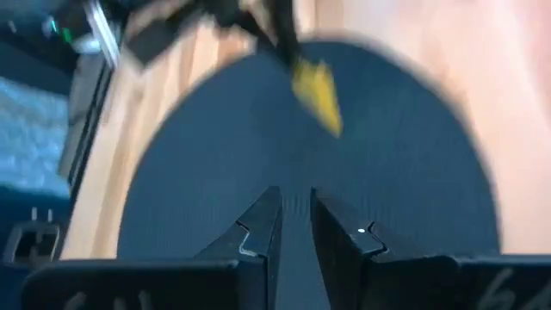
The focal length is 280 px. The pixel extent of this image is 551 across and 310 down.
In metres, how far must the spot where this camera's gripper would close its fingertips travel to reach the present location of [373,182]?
0.138

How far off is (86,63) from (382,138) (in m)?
0.586

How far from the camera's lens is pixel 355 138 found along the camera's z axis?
248 mm

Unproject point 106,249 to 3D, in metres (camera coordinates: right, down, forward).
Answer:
(-0.206, 0.117, 0.343)

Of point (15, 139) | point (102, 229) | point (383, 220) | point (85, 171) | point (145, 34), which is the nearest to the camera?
point (145, 34)

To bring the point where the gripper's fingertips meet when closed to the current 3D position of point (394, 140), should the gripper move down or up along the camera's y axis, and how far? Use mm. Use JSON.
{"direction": "up", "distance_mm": 30}

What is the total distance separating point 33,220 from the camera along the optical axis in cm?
36.9

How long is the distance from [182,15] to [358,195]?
18.8 centimetres

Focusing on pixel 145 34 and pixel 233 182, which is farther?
pixel 233 182

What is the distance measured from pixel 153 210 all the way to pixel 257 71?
0.671 feet

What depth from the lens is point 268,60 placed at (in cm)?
32.9

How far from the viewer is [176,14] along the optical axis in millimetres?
187

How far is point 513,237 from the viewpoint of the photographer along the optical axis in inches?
7.04

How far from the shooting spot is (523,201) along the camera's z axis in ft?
0.600

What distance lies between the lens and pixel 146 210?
334mm

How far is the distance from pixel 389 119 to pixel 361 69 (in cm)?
6.2

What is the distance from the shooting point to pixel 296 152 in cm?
26.9

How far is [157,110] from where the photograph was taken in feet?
1.294

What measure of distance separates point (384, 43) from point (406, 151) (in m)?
0.114

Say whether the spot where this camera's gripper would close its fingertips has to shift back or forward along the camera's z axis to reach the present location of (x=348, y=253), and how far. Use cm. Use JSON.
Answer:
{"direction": "back", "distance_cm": 3.9}

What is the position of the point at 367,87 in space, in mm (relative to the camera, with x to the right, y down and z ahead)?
(88, -62, 261)

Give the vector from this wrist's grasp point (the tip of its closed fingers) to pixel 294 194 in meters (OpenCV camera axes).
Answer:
(0.008, 0.018, 0.146)

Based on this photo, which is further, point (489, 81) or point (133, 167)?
point (133, 167)

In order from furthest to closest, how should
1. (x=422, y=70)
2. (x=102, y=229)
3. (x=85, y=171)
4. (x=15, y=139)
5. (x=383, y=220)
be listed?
(x=15, y=139) > (x=85, y=171) > (x=102, y=229) > (x=422, y=70) > (x=383, y=220)

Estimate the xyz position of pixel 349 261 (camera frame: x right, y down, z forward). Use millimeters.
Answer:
(19, 27, 70)

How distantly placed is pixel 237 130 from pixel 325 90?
0.130 m

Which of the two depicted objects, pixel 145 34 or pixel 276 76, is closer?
pixel 145 34
